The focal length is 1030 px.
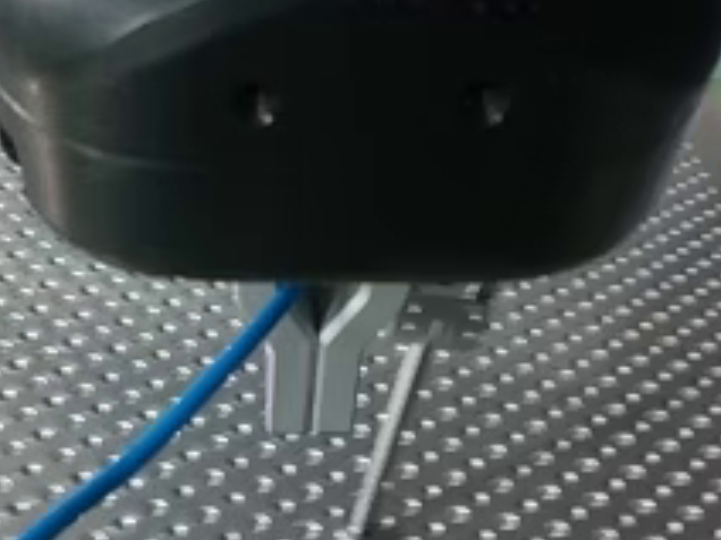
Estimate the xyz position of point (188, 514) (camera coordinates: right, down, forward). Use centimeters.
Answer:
(-6.5, 9.3, 38.2)

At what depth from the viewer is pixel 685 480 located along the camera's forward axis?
0.463 meters

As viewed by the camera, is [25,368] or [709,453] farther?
[709,453]

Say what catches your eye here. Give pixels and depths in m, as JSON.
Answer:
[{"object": "thin post", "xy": [386, 453], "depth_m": 0.362}]

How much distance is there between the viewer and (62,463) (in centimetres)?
39.6

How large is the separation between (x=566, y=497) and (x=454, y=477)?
0.152 feet

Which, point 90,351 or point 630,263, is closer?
point 90,351

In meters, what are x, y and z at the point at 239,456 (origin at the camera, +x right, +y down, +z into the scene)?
(-0.049, 0.076, 0.413)

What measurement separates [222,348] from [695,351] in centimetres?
24.2

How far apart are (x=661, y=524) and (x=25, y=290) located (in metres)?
0.298

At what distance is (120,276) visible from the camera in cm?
49.6

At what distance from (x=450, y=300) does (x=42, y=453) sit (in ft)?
0.586

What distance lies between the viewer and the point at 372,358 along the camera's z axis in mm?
486

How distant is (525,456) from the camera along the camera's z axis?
0.450 metres

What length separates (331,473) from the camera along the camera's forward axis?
0.418 m

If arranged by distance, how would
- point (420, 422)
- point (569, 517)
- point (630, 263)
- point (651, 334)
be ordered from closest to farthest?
point (569, 517) < point (420, 422) < point (651, 334) < point (630, 263)

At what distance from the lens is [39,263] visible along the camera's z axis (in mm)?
492

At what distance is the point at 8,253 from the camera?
494 mm
